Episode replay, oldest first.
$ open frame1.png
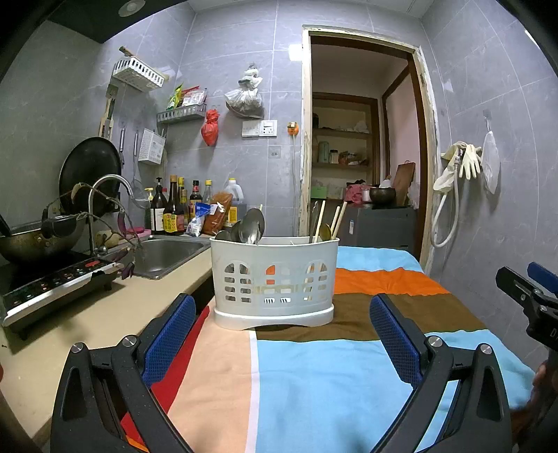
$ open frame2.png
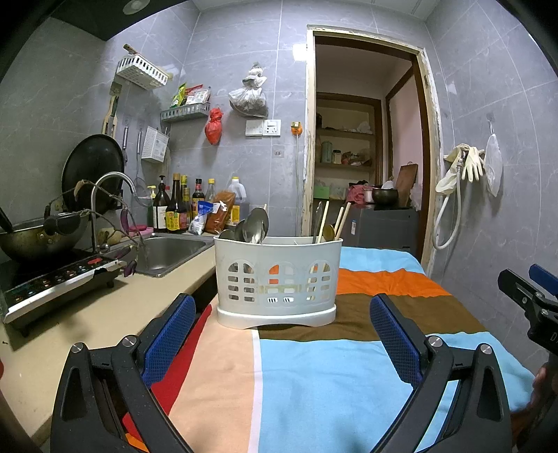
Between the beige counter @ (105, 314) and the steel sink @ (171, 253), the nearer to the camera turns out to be the beige counter.
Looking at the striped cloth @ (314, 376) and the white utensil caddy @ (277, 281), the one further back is the white utensil caddy.
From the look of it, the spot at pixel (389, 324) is 82 mm from the camera.
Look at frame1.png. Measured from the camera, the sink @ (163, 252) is 806 mm away.
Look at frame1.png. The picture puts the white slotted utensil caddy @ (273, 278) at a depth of 278 mm.
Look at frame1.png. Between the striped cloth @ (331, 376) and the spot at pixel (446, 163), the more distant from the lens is the spot at pixel (446, 163).
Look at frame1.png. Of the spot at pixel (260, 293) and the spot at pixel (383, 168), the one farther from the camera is the spot at pixel (383, 168).
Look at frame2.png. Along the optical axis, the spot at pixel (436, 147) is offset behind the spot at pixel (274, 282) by 595 mm.
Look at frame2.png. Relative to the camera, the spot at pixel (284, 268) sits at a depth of 277 mm.
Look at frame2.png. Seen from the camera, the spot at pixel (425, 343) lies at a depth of 61 mm.
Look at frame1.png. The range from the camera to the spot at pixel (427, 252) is 986 mm.
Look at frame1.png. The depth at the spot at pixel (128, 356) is 52 mm.
